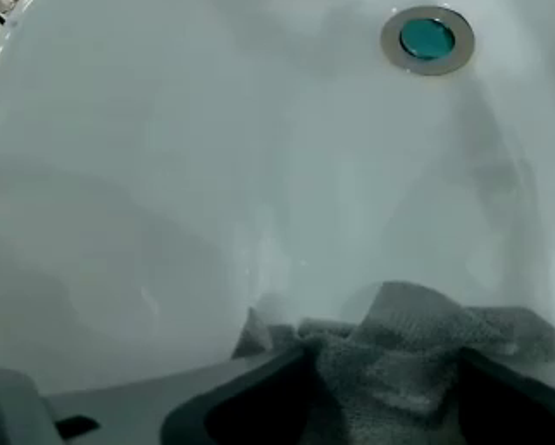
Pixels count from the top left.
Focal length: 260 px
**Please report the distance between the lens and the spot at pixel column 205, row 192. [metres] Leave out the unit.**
0.165

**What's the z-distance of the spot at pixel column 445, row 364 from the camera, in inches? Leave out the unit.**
2.8

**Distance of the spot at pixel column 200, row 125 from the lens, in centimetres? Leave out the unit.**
17.2

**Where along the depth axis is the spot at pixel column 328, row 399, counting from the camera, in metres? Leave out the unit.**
0.087

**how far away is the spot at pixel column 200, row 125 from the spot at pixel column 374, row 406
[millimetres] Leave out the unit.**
179

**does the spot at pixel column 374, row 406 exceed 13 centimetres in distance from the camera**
no

